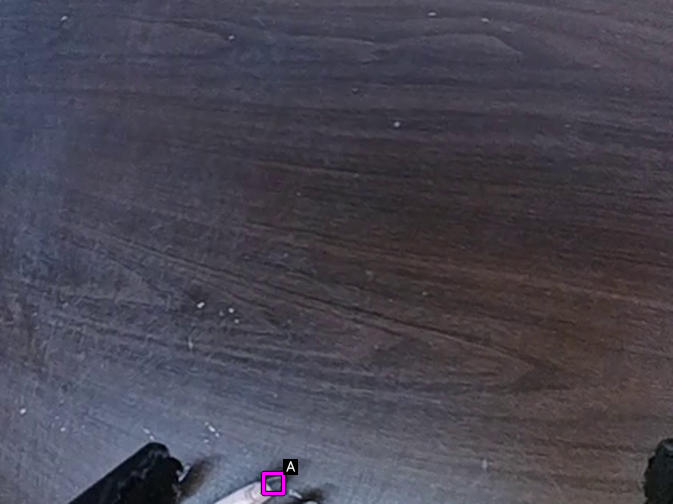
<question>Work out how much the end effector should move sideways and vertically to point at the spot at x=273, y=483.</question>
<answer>75 millimetres to the left and 168 millimetres down</answer>
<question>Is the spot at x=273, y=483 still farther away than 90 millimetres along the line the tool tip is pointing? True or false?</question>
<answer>True</answer>
